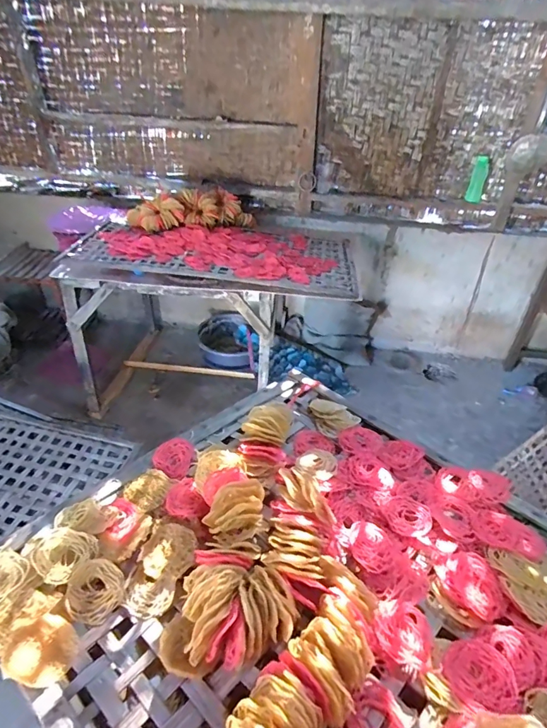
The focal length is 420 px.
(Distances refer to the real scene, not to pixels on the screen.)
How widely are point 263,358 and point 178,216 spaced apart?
643 millimetres

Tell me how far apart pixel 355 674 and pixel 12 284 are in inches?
85.92

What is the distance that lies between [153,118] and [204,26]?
1.244ft

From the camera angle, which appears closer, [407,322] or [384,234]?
[384,234]

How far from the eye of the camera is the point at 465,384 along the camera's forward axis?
216.3cm

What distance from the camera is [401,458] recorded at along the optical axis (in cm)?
67.4

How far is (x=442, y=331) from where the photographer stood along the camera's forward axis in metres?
2.282

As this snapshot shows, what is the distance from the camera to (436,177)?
1886mm

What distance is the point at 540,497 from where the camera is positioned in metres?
1.512

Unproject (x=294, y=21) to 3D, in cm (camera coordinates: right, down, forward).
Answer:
(7.5, -121.2, 149.4)

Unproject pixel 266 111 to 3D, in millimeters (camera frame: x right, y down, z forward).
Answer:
(-31, -1092, 1823)

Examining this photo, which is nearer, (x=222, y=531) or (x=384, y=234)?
(x=222, y=531)

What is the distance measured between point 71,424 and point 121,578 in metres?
1.027

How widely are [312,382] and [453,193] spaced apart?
1561 millimetres

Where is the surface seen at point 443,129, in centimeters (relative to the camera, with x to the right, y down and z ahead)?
(70.5, -97.5, 175.6)

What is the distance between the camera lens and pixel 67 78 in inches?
61.74

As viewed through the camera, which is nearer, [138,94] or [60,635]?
[60,635]

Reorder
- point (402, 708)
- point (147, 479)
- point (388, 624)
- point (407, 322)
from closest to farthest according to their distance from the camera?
point (402, 708) → point (388, 624) → point (147, 479) → point (407, 322)

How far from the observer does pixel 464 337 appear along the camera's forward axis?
227.4 centimetres

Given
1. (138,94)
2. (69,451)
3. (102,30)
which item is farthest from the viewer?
(138,94)

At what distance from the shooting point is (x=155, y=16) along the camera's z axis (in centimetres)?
152.0

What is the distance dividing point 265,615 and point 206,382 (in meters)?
1.642

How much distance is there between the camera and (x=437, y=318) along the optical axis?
2.247 meters
